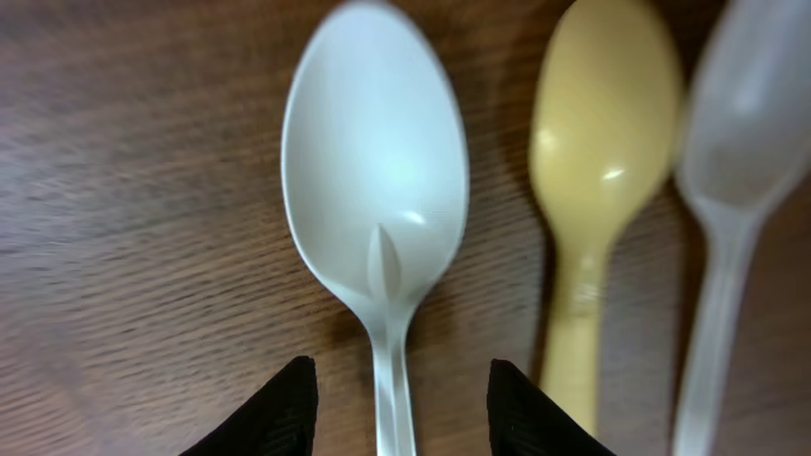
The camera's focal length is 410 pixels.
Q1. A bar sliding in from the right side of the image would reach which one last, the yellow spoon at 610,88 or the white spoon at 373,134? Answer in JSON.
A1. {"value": "the white spoon"}

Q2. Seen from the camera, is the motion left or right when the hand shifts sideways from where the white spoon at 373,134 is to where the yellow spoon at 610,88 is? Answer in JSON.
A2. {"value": "right"}

